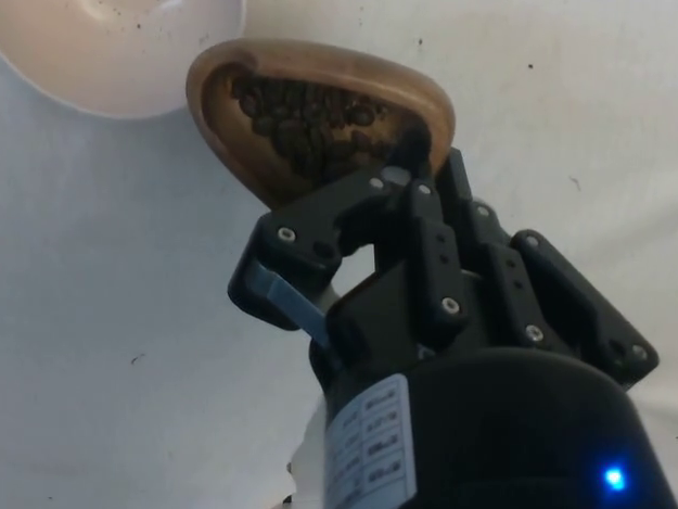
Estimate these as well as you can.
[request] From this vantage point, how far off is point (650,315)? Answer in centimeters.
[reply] Roughly 52.6 cm from the viewpoint.
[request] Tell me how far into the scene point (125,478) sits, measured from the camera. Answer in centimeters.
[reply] Point (125,478) sits about 60.8 cm away.
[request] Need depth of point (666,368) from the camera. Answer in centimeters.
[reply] Somewhere near 56.9 cm.
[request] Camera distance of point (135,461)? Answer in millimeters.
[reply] Close to 594 mm.
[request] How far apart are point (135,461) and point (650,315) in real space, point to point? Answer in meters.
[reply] I'd say 0.456 m.
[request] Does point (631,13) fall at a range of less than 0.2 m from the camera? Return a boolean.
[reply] false
